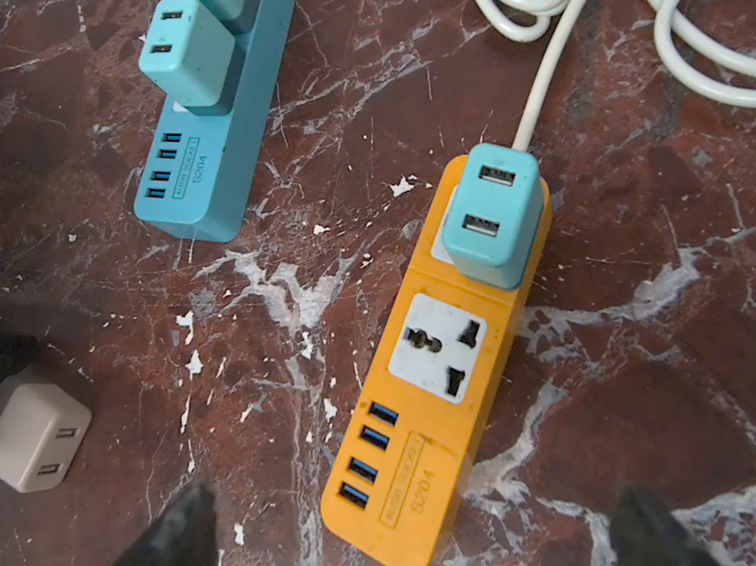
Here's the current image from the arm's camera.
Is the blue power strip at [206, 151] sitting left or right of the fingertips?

left

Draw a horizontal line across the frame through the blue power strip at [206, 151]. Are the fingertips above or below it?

below

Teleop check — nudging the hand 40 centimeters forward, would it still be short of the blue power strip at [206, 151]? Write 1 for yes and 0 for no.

0

